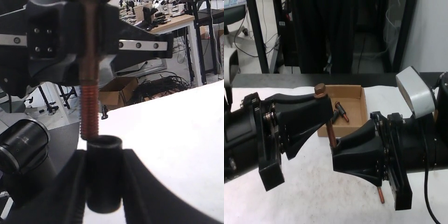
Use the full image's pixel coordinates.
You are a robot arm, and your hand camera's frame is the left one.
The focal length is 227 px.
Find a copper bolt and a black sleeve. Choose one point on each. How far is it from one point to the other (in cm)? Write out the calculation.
Copper bolt: at (89, 112), depth ≈ 11.0 cm
Black sleeve: at (104, 175), depth ≈ 10.3 cm
Offset in the image plane ≈ 2.9 cm
Depth offset = 11.0 - 10.3 = 0.7 cm
Total distance = √(offset in the image plane² + depth offset²) = √(2.9² + 0.7²) = 3.0 cm
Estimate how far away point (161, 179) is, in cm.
43.2
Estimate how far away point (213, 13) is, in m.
1.930
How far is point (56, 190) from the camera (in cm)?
7.8
